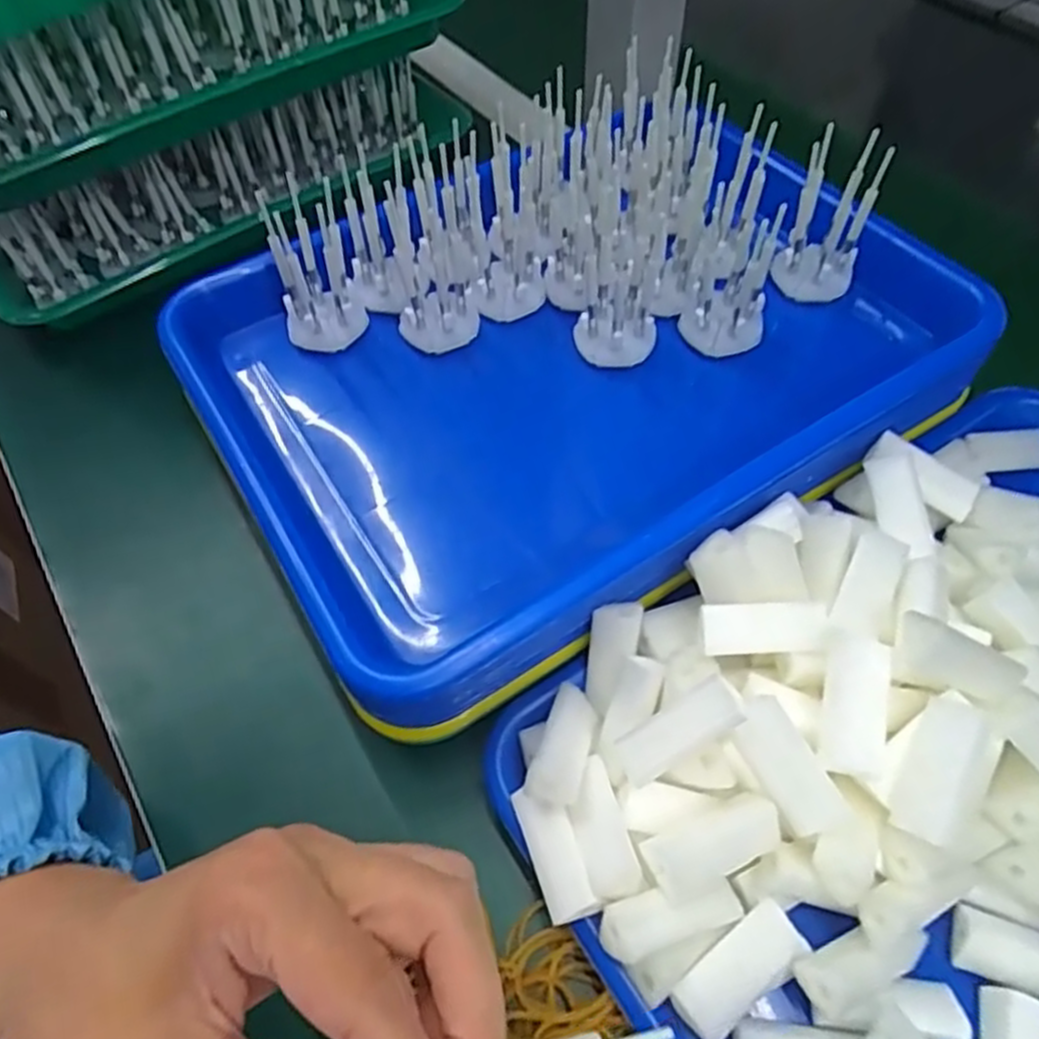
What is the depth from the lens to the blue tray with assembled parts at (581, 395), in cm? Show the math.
Opposite edges: (264, 539), (872, 148)
Physical span parallel to the image plane ≈ 34.1 cm
Span in the image = √((872 − 264)² + (539 − 148)²) = 723 px
Focal length ≈ 750 px
Depth = focal length × physical span ÷ span in the image = 750 × 34.1 ÷ 723 = 35.4 cm
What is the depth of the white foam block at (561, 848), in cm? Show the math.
Opposite edges: (522, 788), (571, 922)
Physical span parallel to the image plane ≈ 4.9 cm
Span in the image = √((571 − 522)² + (922 − 788)²) = 143 px
Depth = focal length × physical span ÷ span in the image = 750 × 4.9 ÷ 143 = 25.7 cm
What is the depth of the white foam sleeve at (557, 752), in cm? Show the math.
Opposite edges: (582, 691), (543, 805)
Physical span parallel to the image plane ≈ 4.3 cm
Span in the image = √((582 − 543)² + (805 − 691)²) = 120 px
Depth = focal length × physical span ÷ span in the image = 750 × 4.3 ÷ 120 = 26.9 cm
